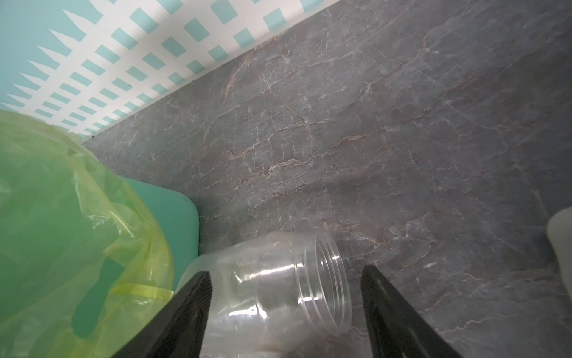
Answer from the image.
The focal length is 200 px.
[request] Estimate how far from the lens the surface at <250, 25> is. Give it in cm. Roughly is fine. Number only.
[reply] 32
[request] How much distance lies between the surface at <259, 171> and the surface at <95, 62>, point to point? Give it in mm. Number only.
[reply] 425
